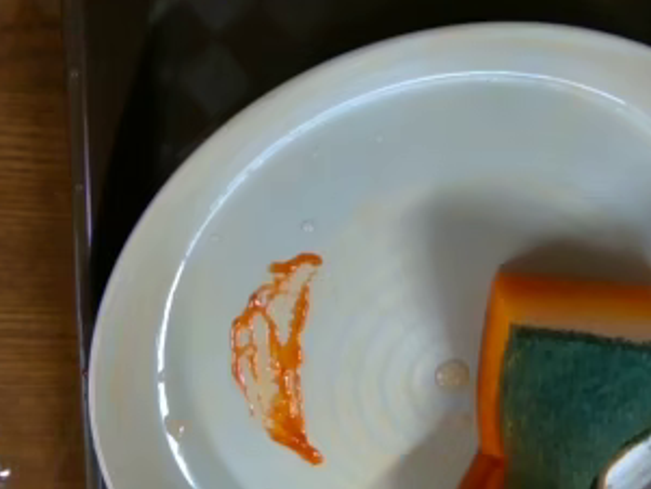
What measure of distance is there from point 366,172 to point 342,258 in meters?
0.02

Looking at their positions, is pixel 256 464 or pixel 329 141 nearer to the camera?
pixel 329 141

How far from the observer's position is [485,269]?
0.18 metres

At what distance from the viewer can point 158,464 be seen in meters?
0.18

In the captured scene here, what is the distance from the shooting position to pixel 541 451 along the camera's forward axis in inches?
6.32

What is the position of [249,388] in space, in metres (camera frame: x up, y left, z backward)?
(-0.038, 0.020, -0.188)

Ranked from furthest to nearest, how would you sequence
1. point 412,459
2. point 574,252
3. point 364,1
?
point 412,459 > point 574,252 > point 364,1

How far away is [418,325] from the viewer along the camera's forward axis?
184 mm

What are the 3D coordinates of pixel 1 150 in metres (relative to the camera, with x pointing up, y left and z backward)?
(0.021, 0.072, -0.167)

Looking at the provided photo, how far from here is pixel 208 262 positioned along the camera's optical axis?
0.18 metres

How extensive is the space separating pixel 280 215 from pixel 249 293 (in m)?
0.02

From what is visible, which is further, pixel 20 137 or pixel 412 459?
pixel 412 459

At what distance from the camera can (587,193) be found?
0.566 ft

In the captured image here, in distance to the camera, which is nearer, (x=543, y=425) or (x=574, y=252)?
(x=543, y=425)

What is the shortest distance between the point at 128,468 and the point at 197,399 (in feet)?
0.08

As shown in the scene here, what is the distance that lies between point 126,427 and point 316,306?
2.15 inches

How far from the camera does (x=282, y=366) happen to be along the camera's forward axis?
0.19m

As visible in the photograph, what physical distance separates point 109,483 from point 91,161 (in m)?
0.08

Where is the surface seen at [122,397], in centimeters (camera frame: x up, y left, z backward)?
(-3.7, 4.8, -17.1)

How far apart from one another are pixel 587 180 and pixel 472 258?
0.113ft

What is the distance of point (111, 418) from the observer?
0.17 m

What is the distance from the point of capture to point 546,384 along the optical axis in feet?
0.50

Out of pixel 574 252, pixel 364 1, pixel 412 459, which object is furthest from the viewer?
pixel 412 459
